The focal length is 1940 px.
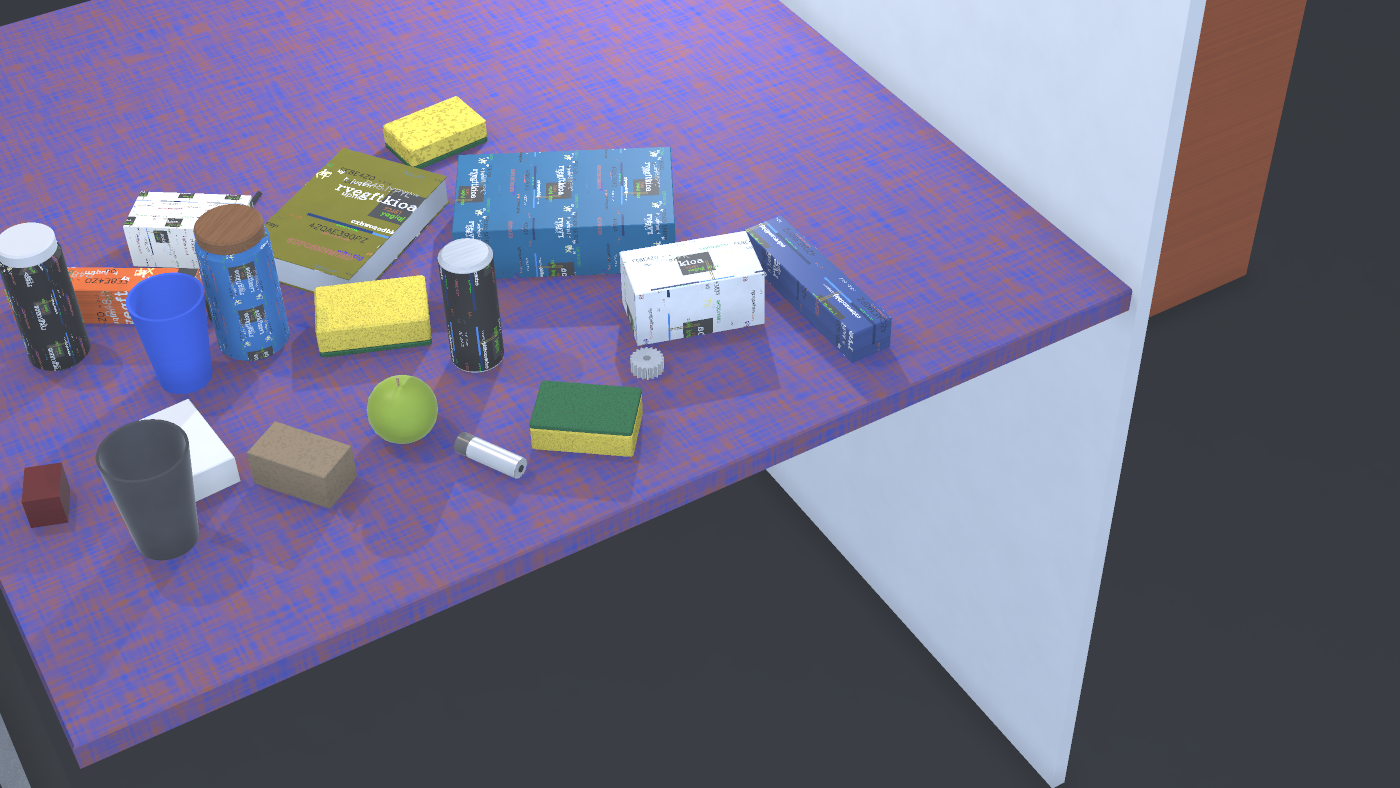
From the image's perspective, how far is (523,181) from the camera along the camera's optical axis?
2056 mm

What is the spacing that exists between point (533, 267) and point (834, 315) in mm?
330

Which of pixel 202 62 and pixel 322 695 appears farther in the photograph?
pixel 322 695

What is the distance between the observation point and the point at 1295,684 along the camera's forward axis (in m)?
2.692

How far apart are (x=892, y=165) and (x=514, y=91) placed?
18.31 inches

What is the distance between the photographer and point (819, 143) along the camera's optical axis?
2209 millimetres

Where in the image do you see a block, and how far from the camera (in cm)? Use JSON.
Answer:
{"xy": [46, 495], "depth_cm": 176.1}

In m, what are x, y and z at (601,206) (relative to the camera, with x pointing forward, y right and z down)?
(2.021, -0.103, -0.196)

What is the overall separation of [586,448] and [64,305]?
1.758 ft

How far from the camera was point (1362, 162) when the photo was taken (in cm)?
360.0

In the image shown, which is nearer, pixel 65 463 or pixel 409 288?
pixel 65 463

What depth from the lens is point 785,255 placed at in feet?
6.545

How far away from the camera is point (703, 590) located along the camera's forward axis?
111.80 inches

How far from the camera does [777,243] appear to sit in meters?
2.010

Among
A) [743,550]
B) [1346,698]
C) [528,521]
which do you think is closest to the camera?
[528,521]

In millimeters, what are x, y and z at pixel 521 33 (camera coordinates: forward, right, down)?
(2394, -221, -446)

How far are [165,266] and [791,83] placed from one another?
756 millimetres

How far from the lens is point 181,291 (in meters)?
1.896

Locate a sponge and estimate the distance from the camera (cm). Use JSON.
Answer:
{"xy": [435, 133], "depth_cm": 218.4}
